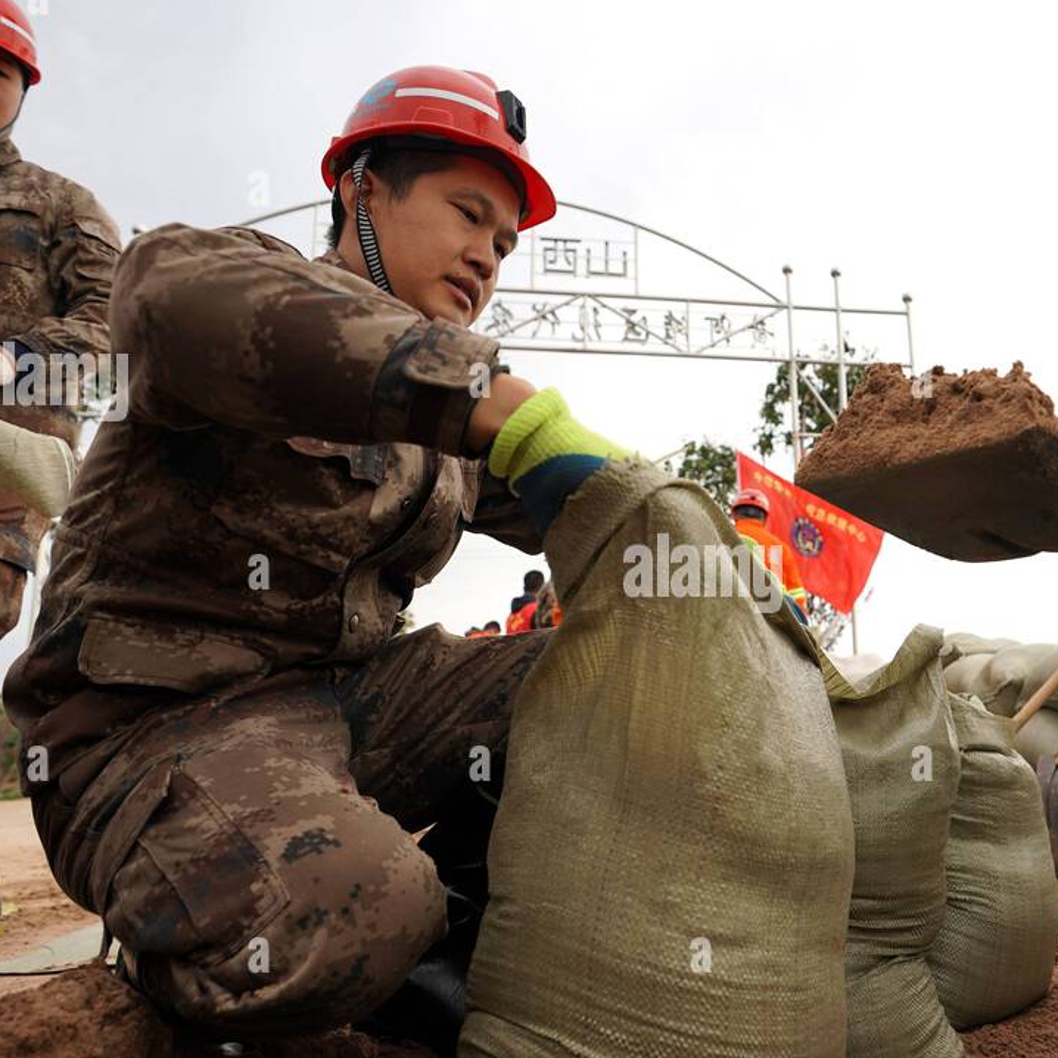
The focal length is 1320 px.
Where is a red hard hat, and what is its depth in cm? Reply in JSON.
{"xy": [447, 123], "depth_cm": 150.0}
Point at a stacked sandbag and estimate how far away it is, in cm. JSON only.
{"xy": [659, 887], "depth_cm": 113.3}
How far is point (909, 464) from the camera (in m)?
1.594
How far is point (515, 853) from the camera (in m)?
1.205
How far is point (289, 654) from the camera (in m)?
1.420
